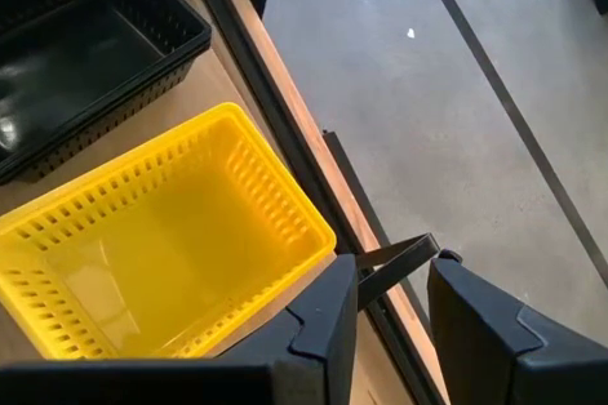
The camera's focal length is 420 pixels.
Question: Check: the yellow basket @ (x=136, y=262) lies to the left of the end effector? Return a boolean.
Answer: True

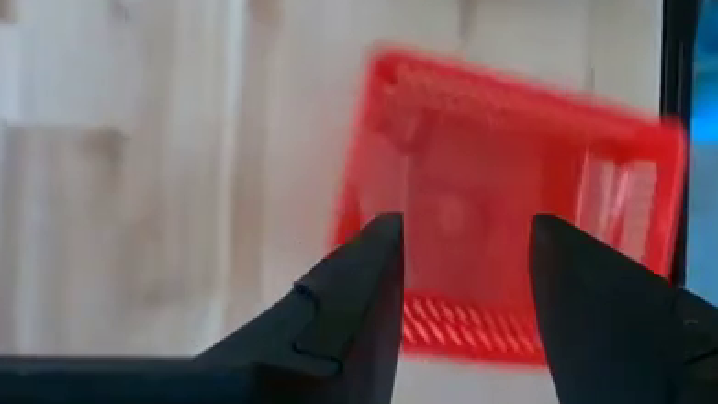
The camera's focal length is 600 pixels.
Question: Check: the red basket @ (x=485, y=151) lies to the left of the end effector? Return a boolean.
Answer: False

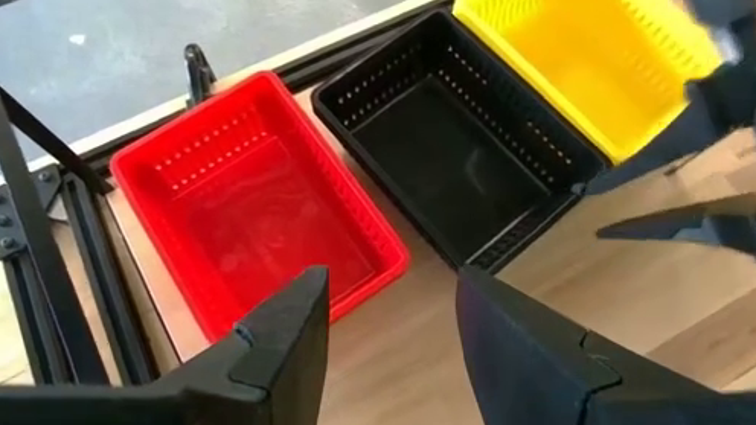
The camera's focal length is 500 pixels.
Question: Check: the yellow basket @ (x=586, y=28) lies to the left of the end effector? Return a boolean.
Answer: False

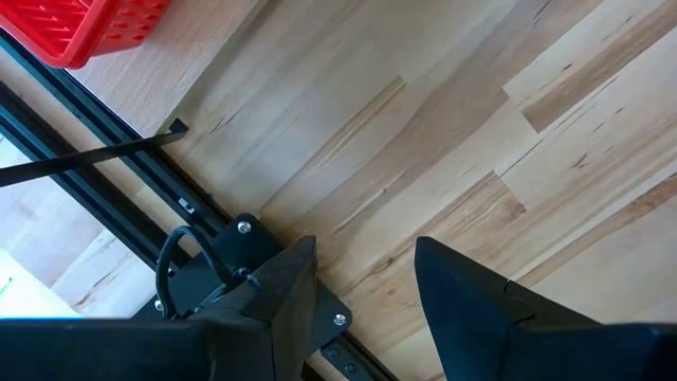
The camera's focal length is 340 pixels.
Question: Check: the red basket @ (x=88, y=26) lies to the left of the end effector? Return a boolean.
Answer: True

